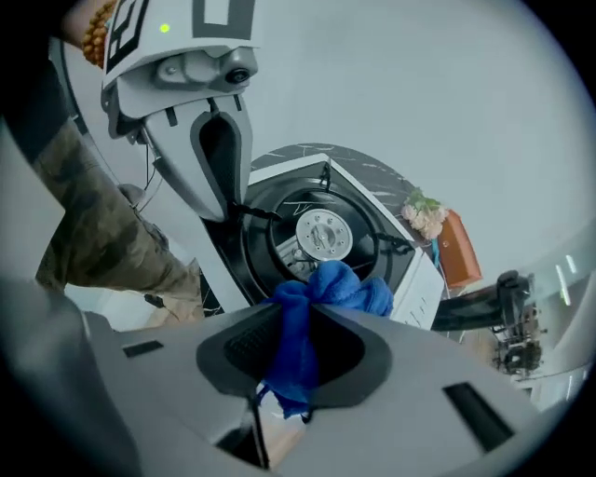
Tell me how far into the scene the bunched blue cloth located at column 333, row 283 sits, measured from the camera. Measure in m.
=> roughly 0.111 m
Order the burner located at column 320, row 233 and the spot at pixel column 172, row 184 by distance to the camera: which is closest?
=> the spot at pixel column 172, row 184
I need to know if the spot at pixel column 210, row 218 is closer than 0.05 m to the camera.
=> no
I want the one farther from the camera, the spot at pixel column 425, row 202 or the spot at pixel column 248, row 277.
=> the spot at pixel column 425, row 202
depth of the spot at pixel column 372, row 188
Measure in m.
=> roughly 0.377 m
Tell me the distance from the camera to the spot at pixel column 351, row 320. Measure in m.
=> roughly 0.074 m
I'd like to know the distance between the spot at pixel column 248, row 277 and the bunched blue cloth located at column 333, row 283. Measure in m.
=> roughly 0.074 m
